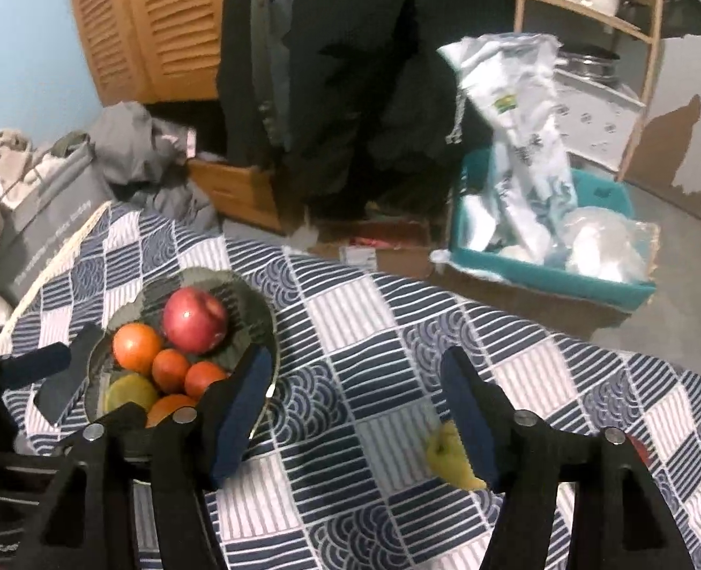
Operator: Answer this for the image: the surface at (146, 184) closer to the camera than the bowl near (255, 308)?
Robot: no
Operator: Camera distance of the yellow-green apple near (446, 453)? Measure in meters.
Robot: 0.219
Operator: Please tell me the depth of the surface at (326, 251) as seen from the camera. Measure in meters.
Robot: 0.767
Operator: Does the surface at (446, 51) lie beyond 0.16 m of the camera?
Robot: yes
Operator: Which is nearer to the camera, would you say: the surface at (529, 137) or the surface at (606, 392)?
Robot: surface at (606, 392)
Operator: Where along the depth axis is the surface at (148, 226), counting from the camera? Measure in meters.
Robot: 0.453
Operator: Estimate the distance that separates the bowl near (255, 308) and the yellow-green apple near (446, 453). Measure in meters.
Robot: 0.236
